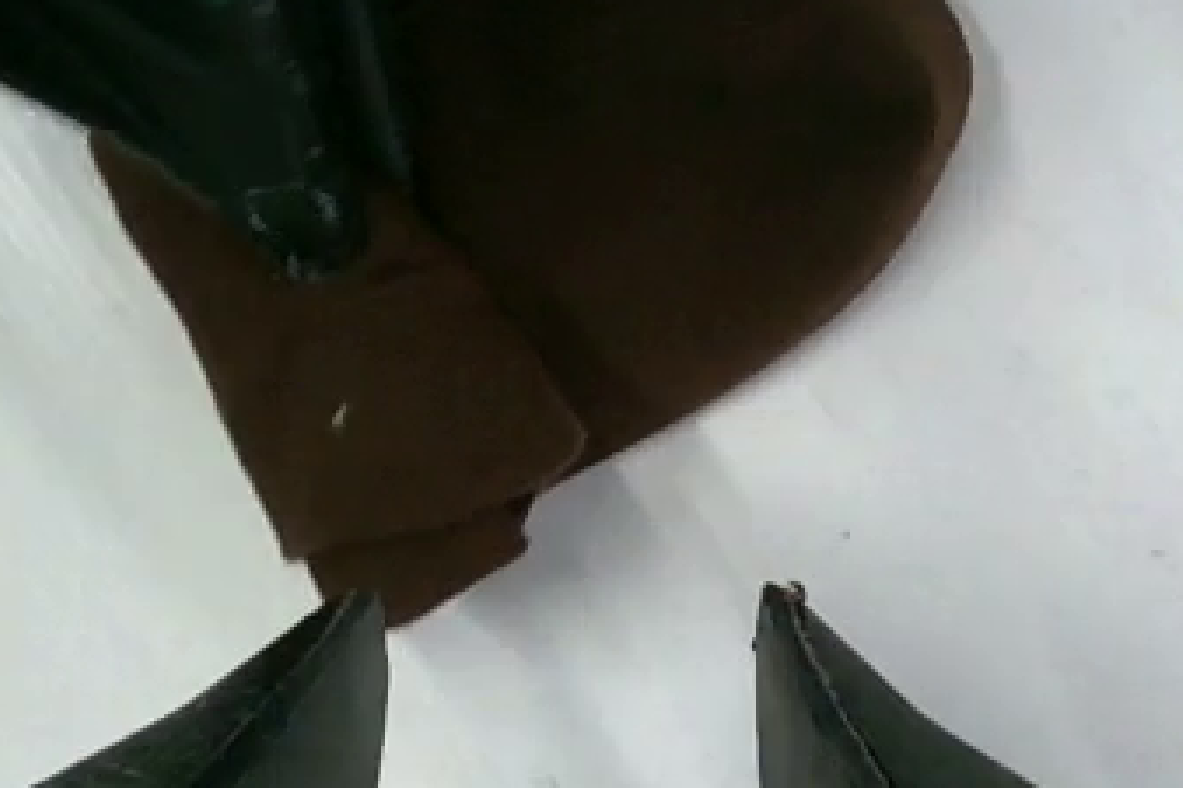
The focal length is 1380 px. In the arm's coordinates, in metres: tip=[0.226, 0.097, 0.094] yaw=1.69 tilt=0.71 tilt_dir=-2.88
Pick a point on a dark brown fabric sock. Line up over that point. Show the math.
Dark brown fabric sock: at (691, 96)
Where the gripper would land: (651, 477)
Gap right in the picture ≈ 0.007 m
Gap up in the picture ≈ 0.063 m
Picture right, in the arm's axes = (cos(yaw), sin(yaw)) = (cos(1.69), sin(1.69)) = (-0.119, 0.993)
Picture up, in the arm's axes = (-sin(yaw), cos(yaw)) = (-0.993, -0.119)
Move = gap right × picture right + gap up × picture up = 0.007 × (-0.119, 0.993) + 0.063 × (-0.993, -0.119) = (-0.063, -0.001) m
New position = tip + move = (0.226, 0.097) + (-0.063, -0.001) = (0.163, 0.096) m
Length of the move = √((-0.063)² + (-0.001)²) = 0.063 m
Lined up already (within 0.02 m)? 0.063 ≥ 0.02, so no
